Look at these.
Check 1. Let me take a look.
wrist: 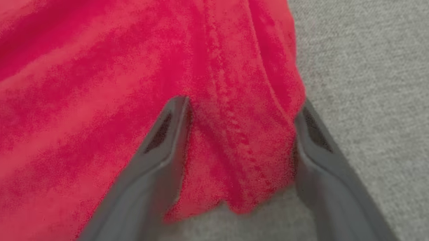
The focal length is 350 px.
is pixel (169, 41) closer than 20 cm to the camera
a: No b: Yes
b: Yes
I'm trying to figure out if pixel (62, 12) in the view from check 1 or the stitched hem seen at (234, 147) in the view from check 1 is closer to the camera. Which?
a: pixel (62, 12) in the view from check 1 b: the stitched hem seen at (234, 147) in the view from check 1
b: the stitched hem seen at (234, 147) in the view from check 1
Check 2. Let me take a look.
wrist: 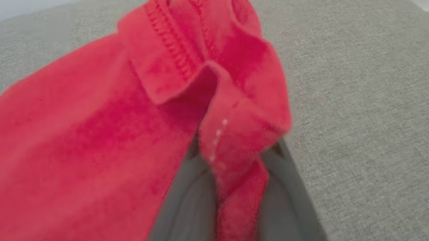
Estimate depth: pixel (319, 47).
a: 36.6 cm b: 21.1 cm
b: 21.1 cm
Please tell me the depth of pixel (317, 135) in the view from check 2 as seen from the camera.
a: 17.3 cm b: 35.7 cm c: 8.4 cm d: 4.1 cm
a: 17.3 cm
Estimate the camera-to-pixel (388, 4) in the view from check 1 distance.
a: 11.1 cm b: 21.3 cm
a: 11.1 cm
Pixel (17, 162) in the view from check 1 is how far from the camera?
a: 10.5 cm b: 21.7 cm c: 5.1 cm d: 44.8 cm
a: 10.5 cm
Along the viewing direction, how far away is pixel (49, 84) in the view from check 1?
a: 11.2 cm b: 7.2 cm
a: 11.2 cm
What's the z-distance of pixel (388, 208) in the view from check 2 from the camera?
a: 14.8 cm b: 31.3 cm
a: 14.8 cm
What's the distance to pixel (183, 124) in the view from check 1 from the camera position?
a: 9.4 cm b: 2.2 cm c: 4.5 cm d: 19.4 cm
a: 9.4 cm
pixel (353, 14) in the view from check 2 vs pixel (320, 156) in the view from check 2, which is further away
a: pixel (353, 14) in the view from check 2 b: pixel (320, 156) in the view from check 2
a: pixel (353, 14) in the view from check 2
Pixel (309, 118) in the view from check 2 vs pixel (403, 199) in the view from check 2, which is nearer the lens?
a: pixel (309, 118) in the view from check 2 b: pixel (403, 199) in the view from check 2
b: pixel (403, 199) in the view from check 2
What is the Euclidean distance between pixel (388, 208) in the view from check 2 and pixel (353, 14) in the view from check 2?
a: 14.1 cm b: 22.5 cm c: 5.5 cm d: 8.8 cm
a: 14.1 cm
